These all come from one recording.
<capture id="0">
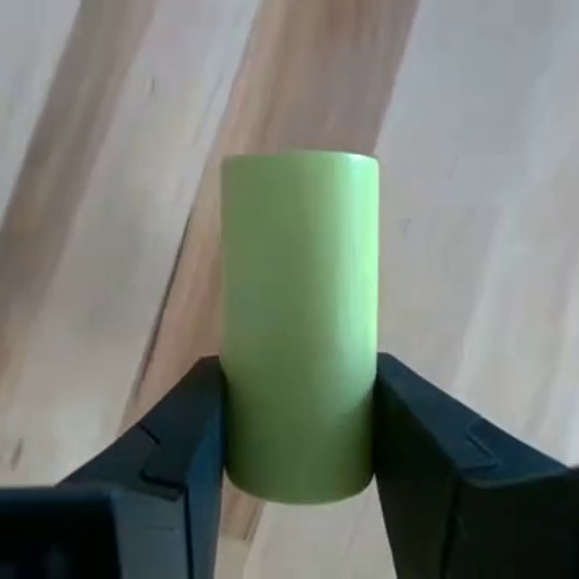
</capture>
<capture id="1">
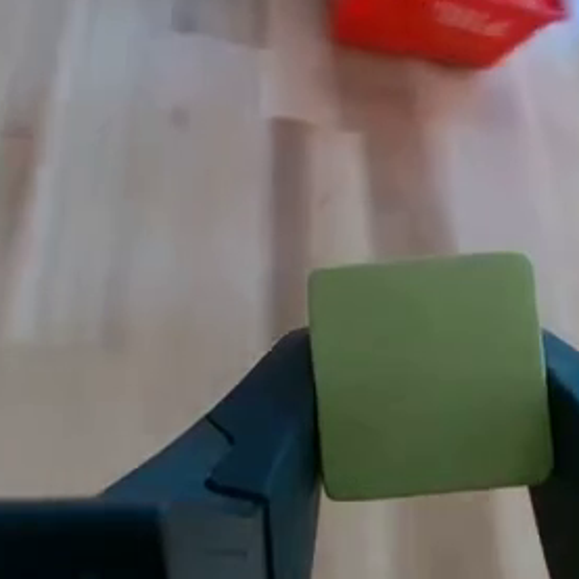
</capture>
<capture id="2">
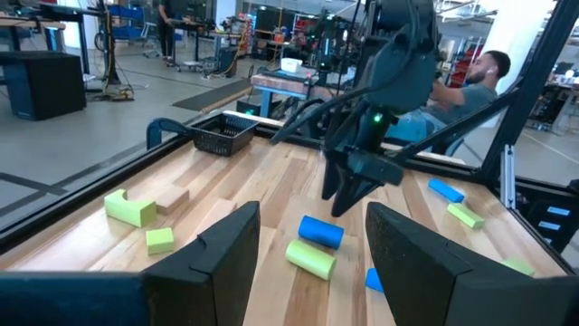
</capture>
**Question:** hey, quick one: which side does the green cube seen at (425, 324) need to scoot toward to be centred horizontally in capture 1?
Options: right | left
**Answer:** left

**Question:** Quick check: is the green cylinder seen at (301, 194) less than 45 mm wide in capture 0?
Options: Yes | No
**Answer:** Yes

